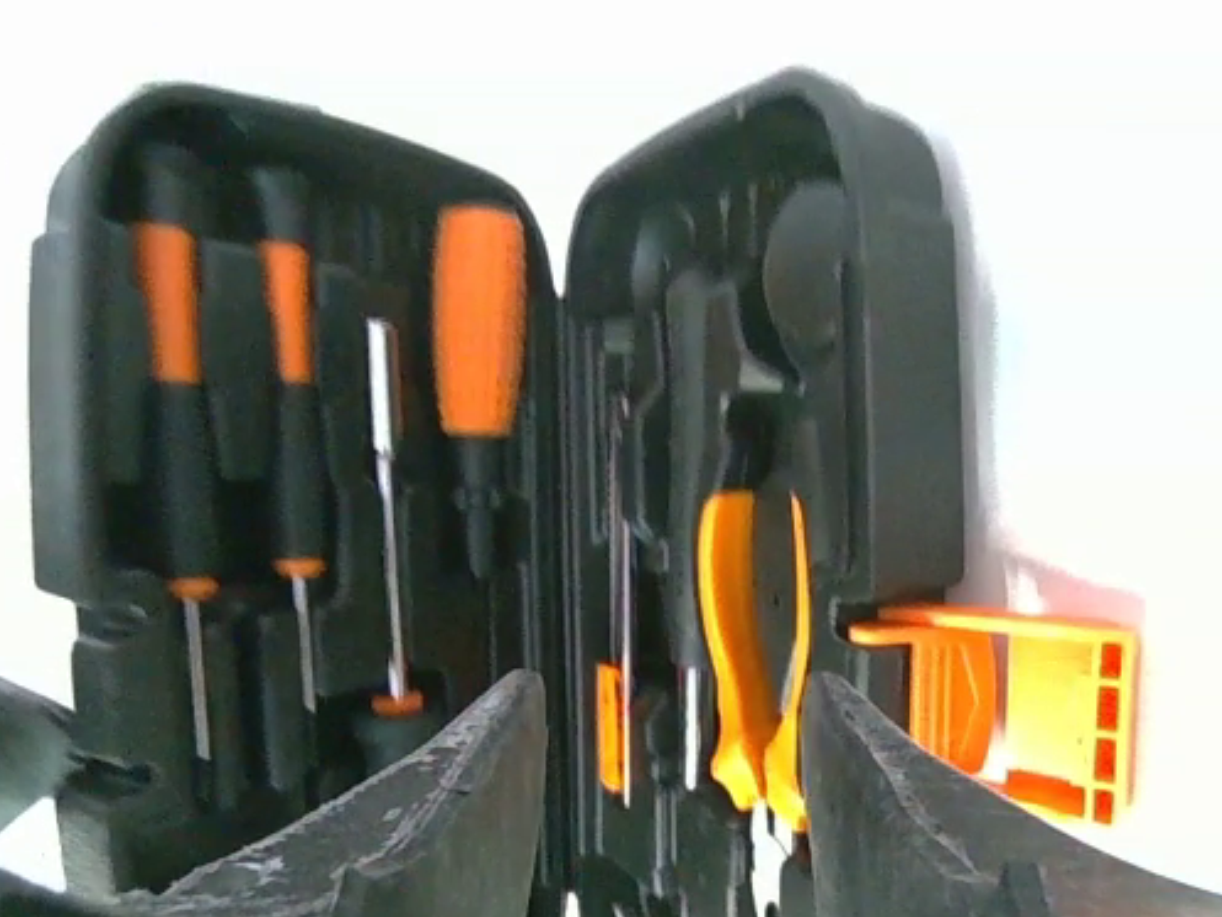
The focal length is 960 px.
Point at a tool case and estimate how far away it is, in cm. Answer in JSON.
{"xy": [642, 357], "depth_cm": 26.4}
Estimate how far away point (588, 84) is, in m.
0.345
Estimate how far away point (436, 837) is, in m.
0.084
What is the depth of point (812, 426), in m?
0.203
